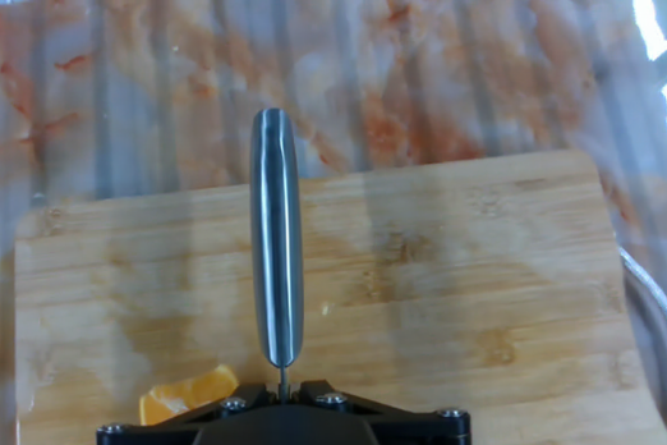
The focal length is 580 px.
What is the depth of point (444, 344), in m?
0.307
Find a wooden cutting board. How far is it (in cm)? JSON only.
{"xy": [467, 313], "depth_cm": 31.1}
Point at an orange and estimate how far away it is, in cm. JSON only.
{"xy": [171, 398], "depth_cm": 28.3}
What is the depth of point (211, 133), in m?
0.359
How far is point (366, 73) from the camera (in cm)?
36.8
